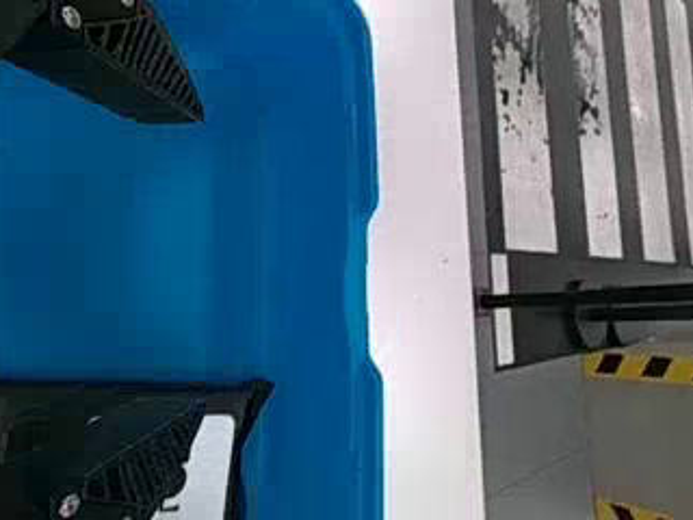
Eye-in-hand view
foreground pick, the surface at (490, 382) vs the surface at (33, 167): The surface at (33, 167)
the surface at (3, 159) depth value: 0.2 metres
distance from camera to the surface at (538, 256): 2.0 metres
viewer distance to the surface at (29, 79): 0.2 metres
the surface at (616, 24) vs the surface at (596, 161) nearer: The surface at (596, 161)
